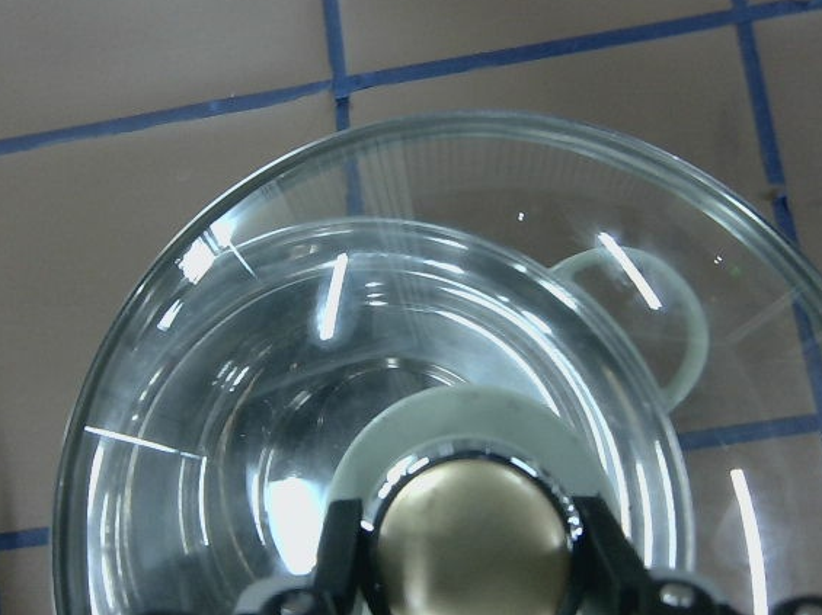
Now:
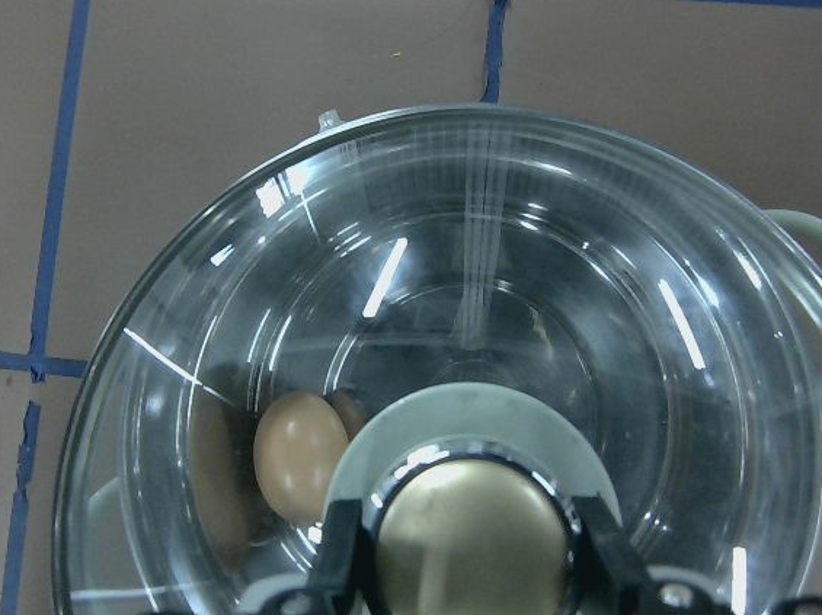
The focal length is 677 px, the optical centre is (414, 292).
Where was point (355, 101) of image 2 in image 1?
hidden
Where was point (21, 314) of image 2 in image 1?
out of view
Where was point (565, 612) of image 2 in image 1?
moved
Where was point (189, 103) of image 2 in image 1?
[79, 262]
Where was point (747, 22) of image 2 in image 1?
[562, 72]
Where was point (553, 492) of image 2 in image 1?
moved
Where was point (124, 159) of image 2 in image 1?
[29, 328]
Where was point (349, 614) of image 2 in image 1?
on the gripper
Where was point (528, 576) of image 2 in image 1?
moved
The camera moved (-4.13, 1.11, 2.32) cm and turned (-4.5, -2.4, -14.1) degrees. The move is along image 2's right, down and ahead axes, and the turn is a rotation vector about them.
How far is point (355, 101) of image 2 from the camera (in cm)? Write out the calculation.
Match in image 1: hidden, so can't triangulate
Estimated depth ≈ 37.7 cm
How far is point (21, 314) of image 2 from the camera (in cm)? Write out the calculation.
Match in image 1: out of view, so can't triangulate
Estimated depth ≈ 38.9 cm
